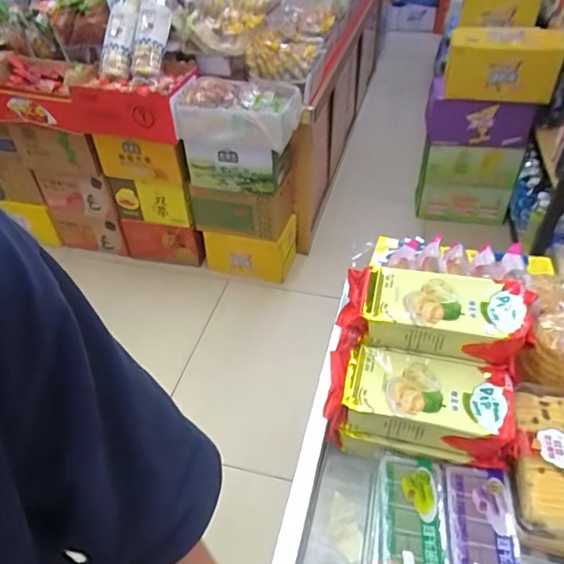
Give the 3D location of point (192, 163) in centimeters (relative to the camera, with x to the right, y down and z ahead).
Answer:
(-32.0, -42.5, 174.7)

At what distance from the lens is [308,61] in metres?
1.636

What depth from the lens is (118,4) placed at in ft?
5.203

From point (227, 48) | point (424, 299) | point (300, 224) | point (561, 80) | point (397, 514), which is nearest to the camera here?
point (397, 514)

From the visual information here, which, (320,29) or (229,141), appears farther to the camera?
(320,29)

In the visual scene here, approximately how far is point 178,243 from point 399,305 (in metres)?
1.523

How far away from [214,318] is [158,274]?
1.063 ft

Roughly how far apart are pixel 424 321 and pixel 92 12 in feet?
5.207

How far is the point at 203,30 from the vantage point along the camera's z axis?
1.654m

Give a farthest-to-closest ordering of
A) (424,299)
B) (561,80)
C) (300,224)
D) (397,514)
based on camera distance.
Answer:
1. (300,224)
2. (561,80)
3. (424,299)
4. (397,514)

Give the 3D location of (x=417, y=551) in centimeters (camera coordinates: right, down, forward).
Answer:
(15.8, 31.4, 56.8)

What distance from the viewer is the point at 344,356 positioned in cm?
69.9

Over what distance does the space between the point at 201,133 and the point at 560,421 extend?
136.2cm

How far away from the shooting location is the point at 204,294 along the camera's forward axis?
7.089 feet

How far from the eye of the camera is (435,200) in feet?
7.968

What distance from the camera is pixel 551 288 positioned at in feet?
2.468

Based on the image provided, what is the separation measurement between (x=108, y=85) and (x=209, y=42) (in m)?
0.361

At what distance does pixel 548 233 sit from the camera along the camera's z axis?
187.1 cm

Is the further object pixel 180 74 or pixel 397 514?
pixel 180 74

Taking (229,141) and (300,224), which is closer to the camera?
(229,141)

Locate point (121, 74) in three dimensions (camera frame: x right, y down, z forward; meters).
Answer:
(-0.522, -0.676, 1.588)

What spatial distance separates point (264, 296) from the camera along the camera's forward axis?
2.088m

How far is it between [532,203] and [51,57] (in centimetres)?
193.0
